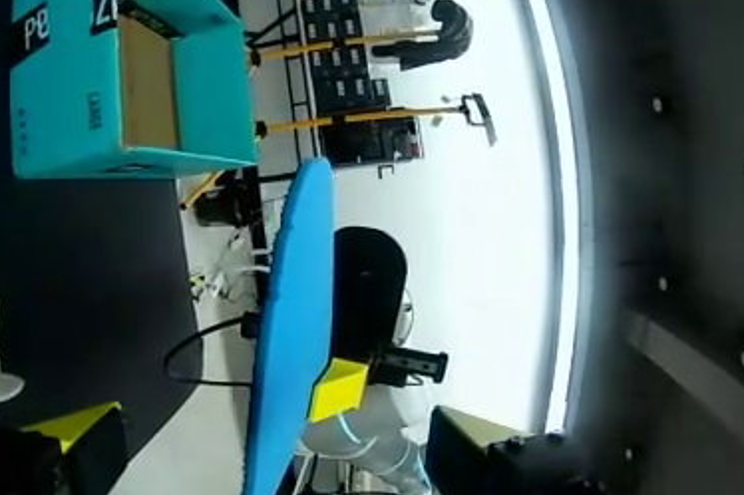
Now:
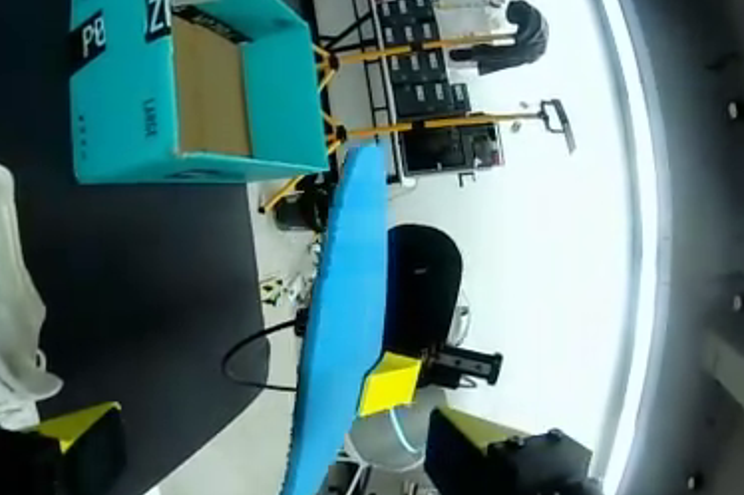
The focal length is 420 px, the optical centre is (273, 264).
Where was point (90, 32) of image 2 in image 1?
[33, 24]
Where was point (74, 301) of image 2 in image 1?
[17, 300]
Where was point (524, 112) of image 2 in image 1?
[445, 106]
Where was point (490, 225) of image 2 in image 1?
[410, 216]
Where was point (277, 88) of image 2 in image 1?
[208, 83]
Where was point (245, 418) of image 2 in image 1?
[181, 415]
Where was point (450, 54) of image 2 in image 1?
[372, 50]
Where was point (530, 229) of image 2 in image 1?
[450, 219]
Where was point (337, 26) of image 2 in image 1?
[260, 22]
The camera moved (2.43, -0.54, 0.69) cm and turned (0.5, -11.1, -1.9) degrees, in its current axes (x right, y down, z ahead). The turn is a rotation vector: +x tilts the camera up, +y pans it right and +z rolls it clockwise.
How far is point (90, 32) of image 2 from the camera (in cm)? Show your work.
Match in image 1: (33, 24)
Lens distortion: too large to triangulate
Estimated depth ≈ 38.5 cm
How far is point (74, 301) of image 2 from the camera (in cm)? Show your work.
Match in image 1: (17, 300)
Lens distortion: too large to triangulate
Estimated depth ≈ 42.6 cm
